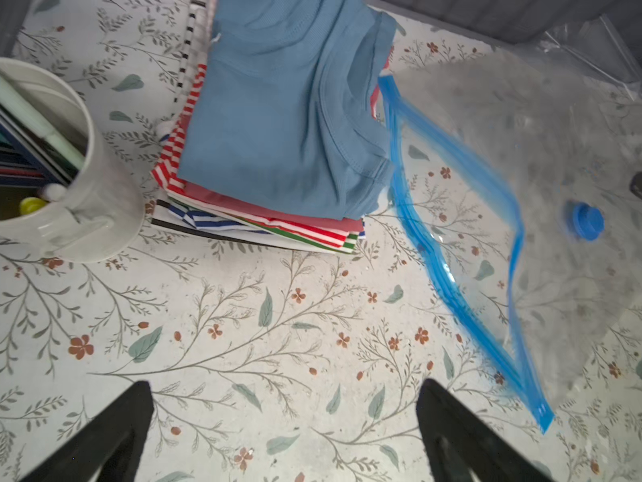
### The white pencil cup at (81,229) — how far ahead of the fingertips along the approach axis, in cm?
Around 9.0cm to go.

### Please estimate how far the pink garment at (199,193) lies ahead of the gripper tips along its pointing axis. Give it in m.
0.168m along the approach axis.

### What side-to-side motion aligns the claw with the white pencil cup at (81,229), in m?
I'd say 0.125m to the left.

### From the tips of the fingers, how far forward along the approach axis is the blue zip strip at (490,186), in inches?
Close to 11.6in.

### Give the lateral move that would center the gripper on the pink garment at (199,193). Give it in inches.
It comes to 2.9in to the left.

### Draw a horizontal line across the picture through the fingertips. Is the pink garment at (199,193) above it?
Yes.

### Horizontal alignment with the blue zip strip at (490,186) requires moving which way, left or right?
My answer: right.

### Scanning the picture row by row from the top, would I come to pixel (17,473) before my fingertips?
No.

